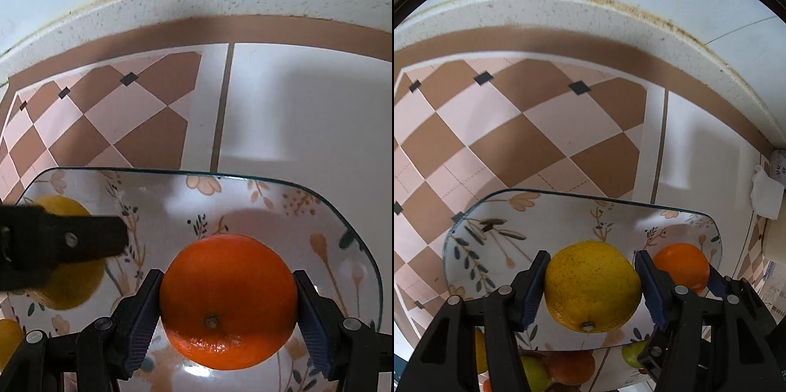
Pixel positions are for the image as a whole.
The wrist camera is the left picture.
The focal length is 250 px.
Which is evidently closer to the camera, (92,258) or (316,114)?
(92,258)

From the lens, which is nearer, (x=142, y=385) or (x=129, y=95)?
(x=142, y=385)

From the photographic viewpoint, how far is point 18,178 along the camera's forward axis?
21.5cm

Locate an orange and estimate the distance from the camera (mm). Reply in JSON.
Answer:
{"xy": [228, 302], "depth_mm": 81}

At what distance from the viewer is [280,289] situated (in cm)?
8.3

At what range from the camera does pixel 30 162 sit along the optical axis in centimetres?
21.1

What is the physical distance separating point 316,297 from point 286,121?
0.11 metres

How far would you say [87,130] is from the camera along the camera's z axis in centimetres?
19.1

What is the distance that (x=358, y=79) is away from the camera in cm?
13.4

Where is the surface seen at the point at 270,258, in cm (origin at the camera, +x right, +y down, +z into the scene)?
(2.8, 2.4, 9.1)

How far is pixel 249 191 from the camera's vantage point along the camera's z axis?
12.0 centimetres

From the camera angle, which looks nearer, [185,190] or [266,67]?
[185,190]

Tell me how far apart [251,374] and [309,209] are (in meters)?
0.10

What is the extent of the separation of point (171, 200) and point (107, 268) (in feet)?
0.22

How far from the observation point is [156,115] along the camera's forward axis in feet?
0.56

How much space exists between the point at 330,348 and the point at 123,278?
0.429 ft

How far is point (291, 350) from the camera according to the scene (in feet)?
0.38

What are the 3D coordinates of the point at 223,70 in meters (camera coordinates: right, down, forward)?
(0.018, -0.091, 0.163)
